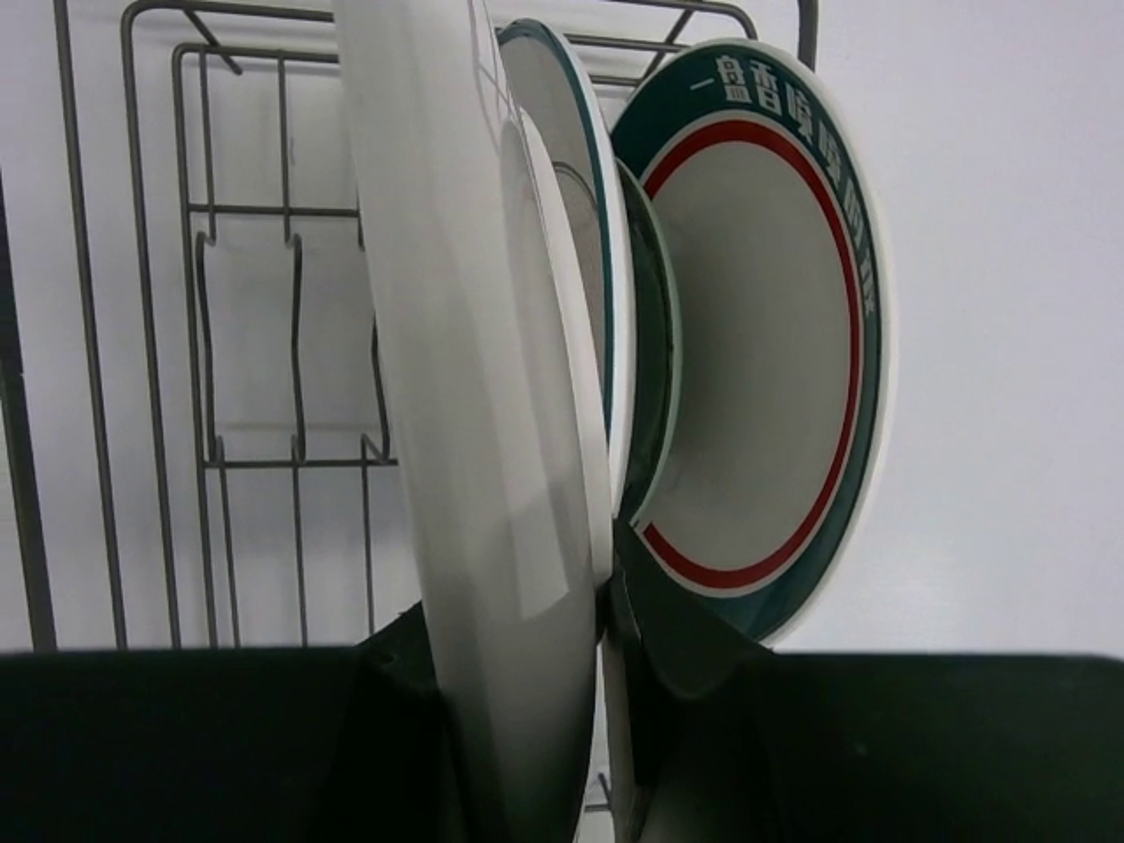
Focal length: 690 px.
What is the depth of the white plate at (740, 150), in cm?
19.4
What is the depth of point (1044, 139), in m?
0.36
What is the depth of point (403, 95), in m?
0.06
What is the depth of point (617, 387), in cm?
14.0
